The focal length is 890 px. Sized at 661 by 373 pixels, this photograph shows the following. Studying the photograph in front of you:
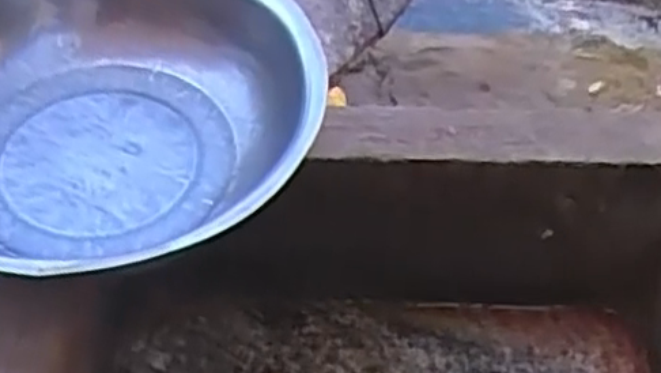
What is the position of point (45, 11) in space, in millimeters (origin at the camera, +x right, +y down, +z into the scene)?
(-257, -157, 784)

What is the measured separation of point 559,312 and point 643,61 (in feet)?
5.285

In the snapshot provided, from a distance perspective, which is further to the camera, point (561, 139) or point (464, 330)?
point (464, 330)

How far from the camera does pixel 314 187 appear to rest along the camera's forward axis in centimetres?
78.7

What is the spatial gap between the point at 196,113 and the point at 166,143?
0.141 ft

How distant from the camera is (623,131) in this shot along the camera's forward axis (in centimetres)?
78.8

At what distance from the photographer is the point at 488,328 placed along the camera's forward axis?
35.89 inches

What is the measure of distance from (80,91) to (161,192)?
152 millimetres

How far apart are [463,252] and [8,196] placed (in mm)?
410

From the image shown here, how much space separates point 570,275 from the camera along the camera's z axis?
0.869 m

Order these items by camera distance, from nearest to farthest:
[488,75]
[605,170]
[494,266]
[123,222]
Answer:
[123,222], [605,170], [494,266], [488,75]

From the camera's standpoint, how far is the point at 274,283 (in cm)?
88.0

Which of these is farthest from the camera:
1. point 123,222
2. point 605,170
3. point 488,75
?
point 488,75

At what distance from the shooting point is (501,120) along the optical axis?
0.825 meters

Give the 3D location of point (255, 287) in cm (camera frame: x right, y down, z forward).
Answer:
(-7.5, 10.0, 88.1)

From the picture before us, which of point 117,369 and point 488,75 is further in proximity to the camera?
point 488,75

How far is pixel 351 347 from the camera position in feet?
2.910

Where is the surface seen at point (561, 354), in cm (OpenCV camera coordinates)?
(22.4, 16.3, 88.7)

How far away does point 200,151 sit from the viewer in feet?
2.497

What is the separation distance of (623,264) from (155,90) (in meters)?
0.467

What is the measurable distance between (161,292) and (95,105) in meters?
0.209

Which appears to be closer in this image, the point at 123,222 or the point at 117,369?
the point at 123,222

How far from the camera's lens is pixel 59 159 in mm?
751
